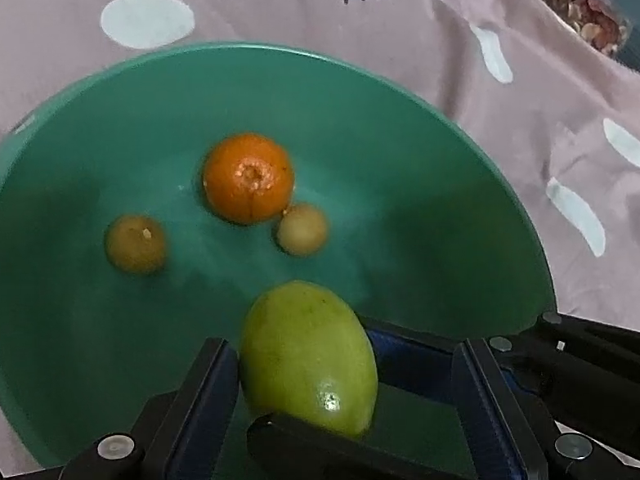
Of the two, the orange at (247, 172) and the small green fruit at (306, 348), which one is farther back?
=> The orange.
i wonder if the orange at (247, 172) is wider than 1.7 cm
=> Yep.
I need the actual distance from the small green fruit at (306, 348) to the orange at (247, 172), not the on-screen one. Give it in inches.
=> 5 in.
